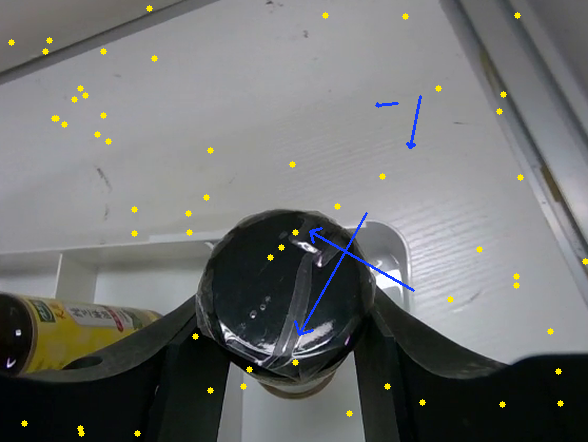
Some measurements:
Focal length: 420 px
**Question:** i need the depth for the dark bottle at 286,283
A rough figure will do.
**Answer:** about 10 centimeters

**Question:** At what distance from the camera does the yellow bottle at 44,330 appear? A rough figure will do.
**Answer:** about 15 centimeters

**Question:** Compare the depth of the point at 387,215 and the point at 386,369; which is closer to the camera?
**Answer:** the point at 386,369

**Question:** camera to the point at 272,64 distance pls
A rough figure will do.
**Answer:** about 30 centimeters

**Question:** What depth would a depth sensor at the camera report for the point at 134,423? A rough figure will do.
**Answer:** about 6 centimeters

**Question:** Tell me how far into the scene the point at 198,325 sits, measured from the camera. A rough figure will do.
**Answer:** about 10 centimeters

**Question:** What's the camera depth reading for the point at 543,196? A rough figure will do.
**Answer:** about 23 centimeters

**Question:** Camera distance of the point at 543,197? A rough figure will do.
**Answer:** about 23 centimeters

